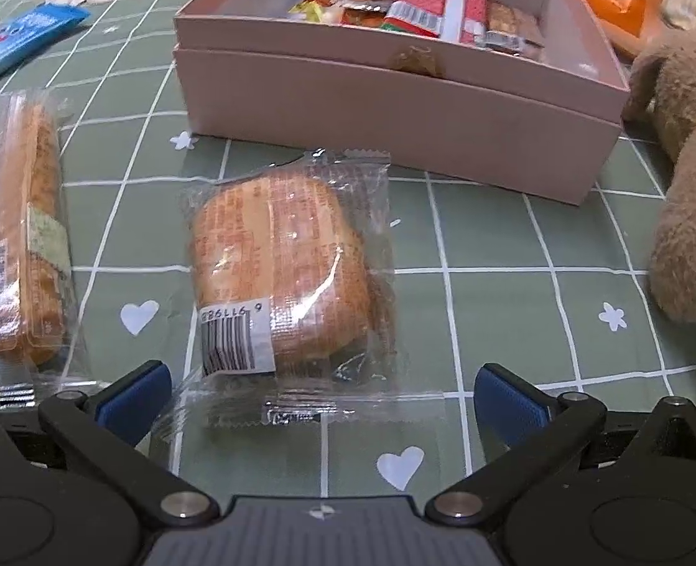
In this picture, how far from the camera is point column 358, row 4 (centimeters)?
23.9 centimeters

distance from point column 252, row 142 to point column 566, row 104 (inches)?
5.6 inches

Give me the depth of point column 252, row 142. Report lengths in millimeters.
213 millimeters

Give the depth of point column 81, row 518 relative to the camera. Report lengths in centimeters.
4.6 centimeters

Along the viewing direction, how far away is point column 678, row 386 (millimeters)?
153 millimeters

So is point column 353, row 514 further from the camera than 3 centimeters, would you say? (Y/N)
Y

